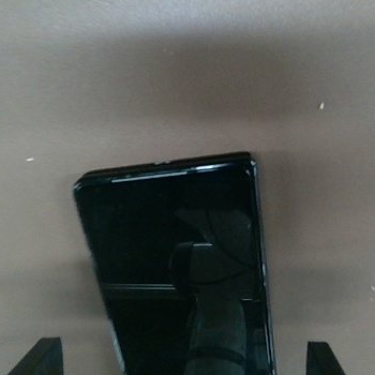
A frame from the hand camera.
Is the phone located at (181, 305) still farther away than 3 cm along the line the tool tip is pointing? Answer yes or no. no
